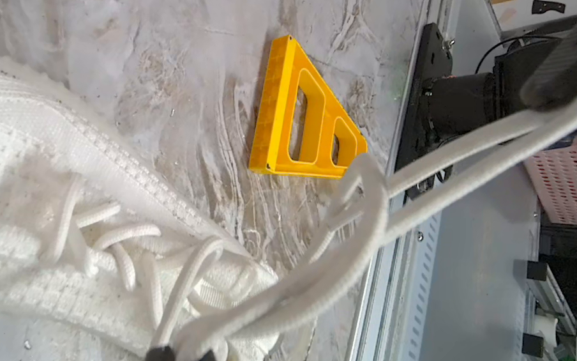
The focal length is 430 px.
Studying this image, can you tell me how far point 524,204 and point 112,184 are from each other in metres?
0.818

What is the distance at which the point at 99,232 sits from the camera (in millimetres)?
163

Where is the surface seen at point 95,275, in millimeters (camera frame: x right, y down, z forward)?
(-73, 34, 154)

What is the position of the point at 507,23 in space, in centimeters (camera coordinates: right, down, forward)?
(34.2, -24.5, 79.0)

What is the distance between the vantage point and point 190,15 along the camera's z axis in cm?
24.9

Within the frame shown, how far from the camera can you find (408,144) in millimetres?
479

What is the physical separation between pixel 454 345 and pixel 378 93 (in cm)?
30.0

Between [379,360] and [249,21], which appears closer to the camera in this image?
[249,21]

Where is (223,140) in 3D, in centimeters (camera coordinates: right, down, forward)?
(-4.3, -2.3, 27.4)

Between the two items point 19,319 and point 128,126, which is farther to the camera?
point 128,126

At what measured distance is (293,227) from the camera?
1.093 ft

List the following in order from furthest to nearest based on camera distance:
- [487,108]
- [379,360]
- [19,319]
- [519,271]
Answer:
[519,271] → [487,108] → [379,360] → [19,319]

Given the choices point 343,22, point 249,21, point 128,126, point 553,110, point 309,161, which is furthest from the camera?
point 343,22

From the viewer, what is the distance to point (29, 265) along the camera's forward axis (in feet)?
0.452

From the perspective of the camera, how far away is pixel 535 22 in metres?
0.780

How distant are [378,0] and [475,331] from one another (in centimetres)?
40.7

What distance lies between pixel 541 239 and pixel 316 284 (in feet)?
3.096

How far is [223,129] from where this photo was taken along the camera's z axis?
27.4 cm

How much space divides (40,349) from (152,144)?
0.107 m

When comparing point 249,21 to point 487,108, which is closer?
point 249,21

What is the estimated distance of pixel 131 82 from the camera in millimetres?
216

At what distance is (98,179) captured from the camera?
0.542 ft

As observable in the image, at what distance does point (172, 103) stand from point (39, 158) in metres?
0.103
